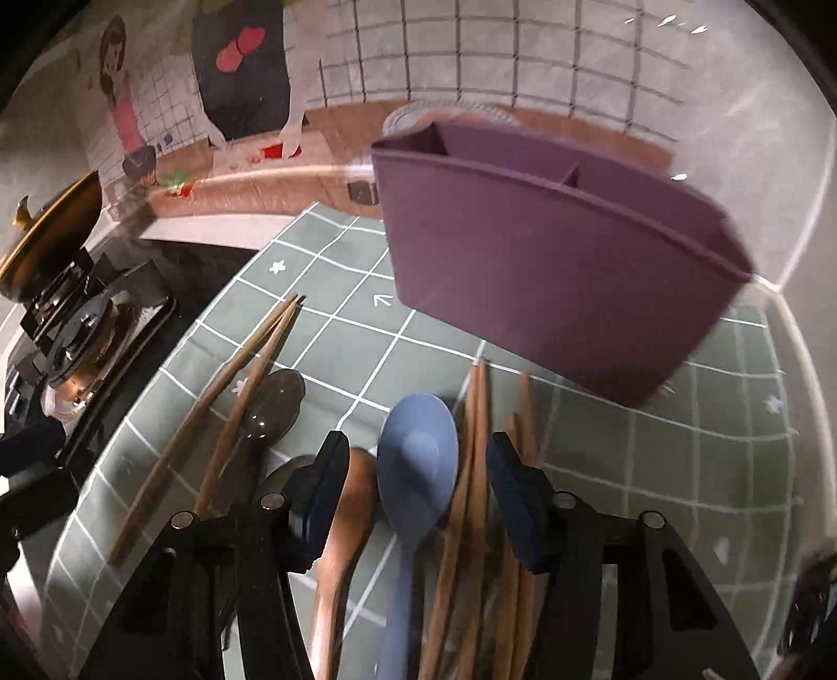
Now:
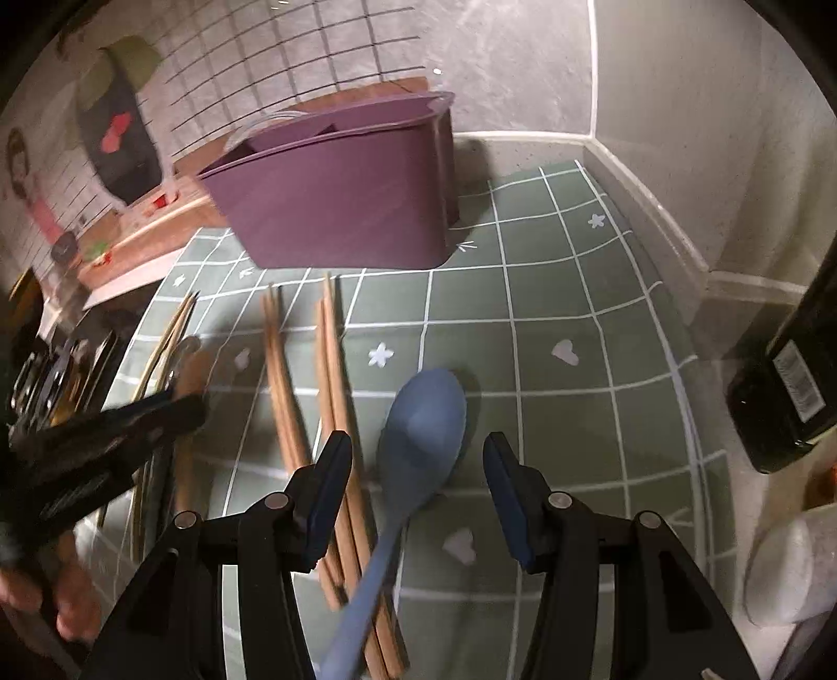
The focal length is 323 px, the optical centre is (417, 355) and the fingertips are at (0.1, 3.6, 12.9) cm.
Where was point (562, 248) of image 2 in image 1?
[741, 424]
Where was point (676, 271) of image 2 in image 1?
[817, 498]
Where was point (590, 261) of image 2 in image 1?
[760, 452]
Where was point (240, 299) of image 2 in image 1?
[371, 342]
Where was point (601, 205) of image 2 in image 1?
[778, 386]
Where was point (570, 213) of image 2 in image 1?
[752, 381]
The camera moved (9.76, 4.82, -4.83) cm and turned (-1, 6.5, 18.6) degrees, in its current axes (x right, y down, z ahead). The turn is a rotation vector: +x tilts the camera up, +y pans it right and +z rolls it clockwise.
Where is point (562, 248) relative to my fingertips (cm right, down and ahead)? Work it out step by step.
Match in image 1: (741, 424)
Lens distortion: too large to triangulate
Depth by eye ≈ 19.4 cm
Right of the camera ≈ 9.8 cm
Down from the camera ≈ -7.3 cm
Offset = (right, down, depth) - fingertips = (9.8, -7.3, 19.4) - (0.1, 3.6, 12.9) = (9.7, -10.9, 6.5) cm
If I closed now, would that point be between the fingertips? no
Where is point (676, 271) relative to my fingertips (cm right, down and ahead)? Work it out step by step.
Match in image 1: (817, 498)
Lens distortion: too large to triangulate
Depth by eye ≈ 12.3 cm
Right of the camera ≈ 13.5 cm
Down from the camera ≈ -4.3 cm
Offset = (right, down, depth) - fingertips = (13.5, -4.3, 12.3) - (0.1, 3.6, 12.9) = (13.4, -7.9, -0.6) cm
If I closed now, would that point be between the fingertips? no
